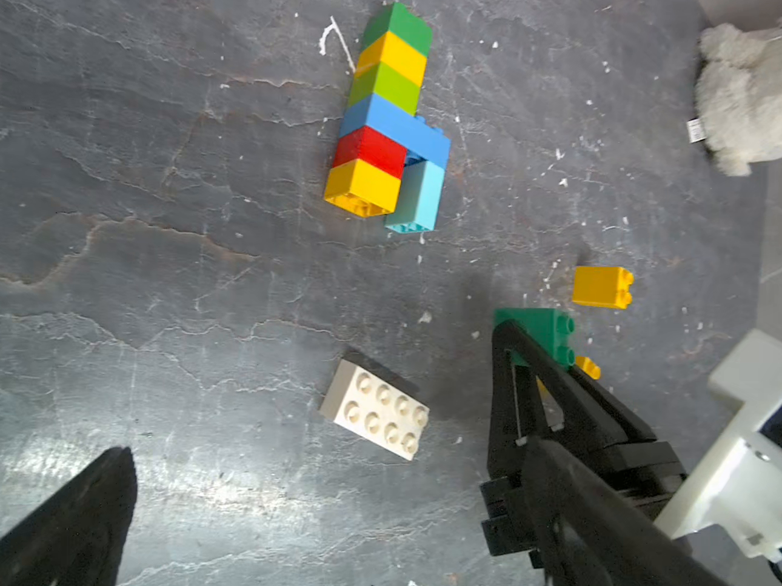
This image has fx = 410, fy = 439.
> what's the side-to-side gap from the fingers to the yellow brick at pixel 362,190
right 1.7 centimeters
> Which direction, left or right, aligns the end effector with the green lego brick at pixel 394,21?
right
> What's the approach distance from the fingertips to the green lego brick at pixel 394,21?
approx. 20.8 centimeters
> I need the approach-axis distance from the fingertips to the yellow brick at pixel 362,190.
approx. 15.1 centimeters
